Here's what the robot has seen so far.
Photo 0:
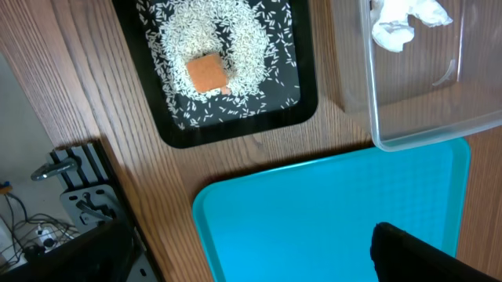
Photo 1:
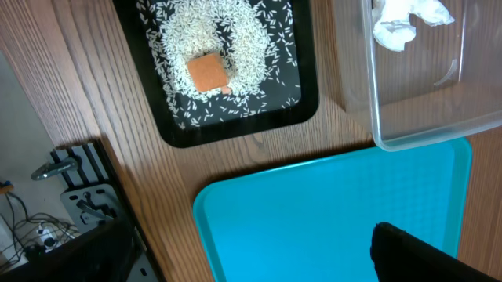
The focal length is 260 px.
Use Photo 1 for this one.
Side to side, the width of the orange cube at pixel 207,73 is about 3 centimetres.
